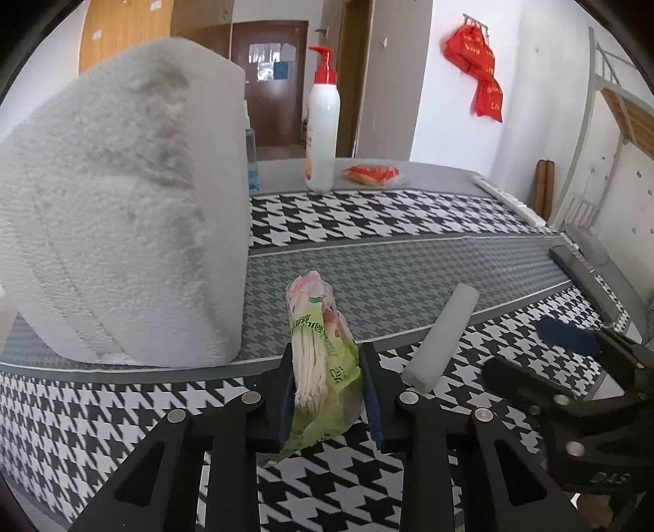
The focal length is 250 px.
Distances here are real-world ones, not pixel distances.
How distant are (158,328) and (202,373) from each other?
46 mm

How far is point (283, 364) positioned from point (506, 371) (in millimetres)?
101

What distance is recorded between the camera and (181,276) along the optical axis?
3.37 inches

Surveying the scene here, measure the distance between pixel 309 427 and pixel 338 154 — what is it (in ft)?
9.547

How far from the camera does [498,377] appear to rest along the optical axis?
3.74 inches

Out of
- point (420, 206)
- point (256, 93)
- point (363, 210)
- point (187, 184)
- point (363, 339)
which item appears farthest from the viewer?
point (256, 93)

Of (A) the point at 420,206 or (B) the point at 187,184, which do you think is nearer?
(B) the point at 187,184

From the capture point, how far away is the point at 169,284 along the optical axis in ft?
0.284

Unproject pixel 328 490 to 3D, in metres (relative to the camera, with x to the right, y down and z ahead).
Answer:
(0.000, 0.101, 0.094)

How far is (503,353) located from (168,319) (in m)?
0.221

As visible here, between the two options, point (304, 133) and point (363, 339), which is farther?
point (304, 133)

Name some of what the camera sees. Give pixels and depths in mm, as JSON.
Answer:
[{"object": "big white foam block", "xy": [123, 205], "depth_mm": 60}]

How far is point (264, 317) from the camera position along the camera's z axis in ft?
0.557

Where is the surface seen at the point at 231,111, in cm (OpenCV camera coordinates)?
(-5.8, -10.2, 11.4)

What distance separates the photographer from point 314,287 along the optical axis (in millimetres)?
113

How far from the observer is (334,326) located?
104 millimetres

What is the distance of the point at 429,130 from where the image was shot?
112.4 cm

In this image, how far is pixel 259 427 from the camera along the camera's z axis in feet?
0.217
